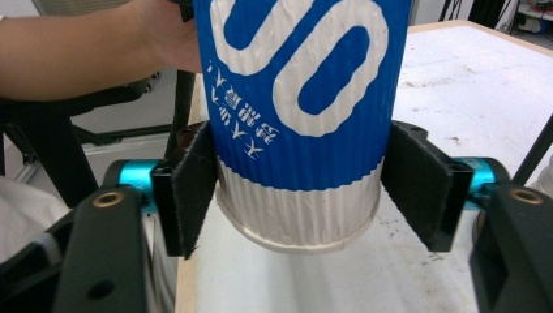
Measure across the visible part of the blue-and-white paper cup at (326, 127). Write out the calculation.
Real size ~ 5.9 cm
Edge pixels: (211, 127), (389, 127)
Size in pixels = 389 - 211 = 178 px
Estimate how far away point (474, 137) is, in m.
0.282
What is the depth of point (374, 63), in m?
0.077
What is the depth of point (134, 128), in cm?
159.1
